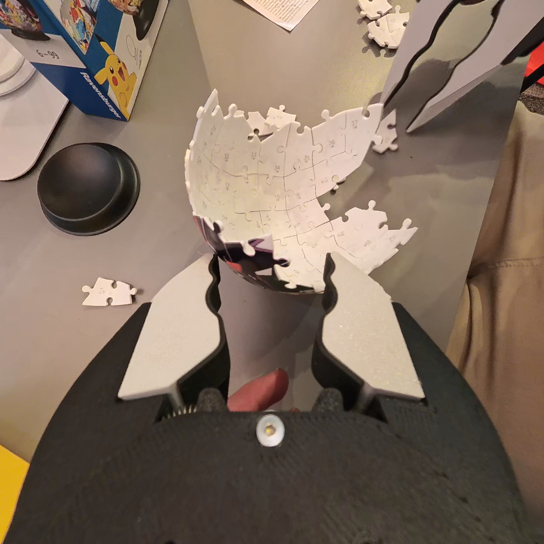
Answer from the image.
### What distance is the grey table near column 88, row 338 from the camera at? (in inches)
~7.5 inches

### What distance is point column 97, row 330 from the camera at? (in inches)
~7.6 inches

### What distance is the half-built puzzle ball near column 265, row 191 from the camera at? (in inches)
~7.2 inches

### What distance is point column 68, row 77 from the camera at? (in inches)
~7.2 inches

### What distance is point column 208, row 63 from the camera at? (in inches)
~9.1 inches

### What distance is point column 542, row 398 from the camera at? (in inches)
~7.1 inches

